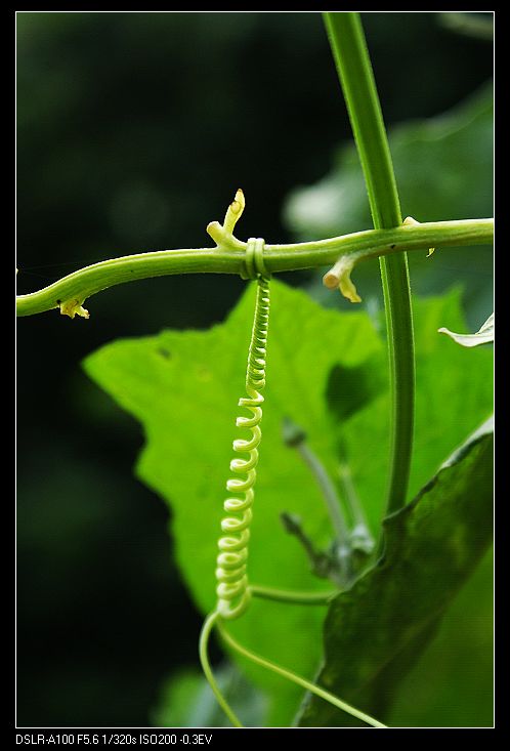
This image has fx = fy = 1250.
Prompt: The spiral coil — depth? (Unit: cm)
Response: Approximately 25.1 centimetres.

Prompt: Estimate the distance between the camera and the horizontal vine stem at x=238, y=252. (Unit: cm)
Response: Approximately 21.7 centimetres.

Prompt: Which one is closer to the lens, the vertical green stem at x=381, y=217 or the large green leaf at x=312, y=401, in this image?
Response: The vertical green stem.

Prompt: How far is the large green leaf at x=312, y=401 away from the vertical green stem at x=381, y=217? (Unit: cm)
Response: Approximately 9.2 centimetres.

Prompt: Which is farther from the spot the photo was taken from, the spot at pixel x=473, y=549 or the spot at pixel x=165, y=398?
Response: The spot at pixel x=165, y=398.

Prompt: Report the depth value at the spot at pixel x=210, y=454. (Unit: cm)
Response: Approximately 31.0 centimetres.

Prompt: For this image, is the spot at pixel x=199, y=392 less than 10 centimetres away from the camera? Return a boolean.
Response: False

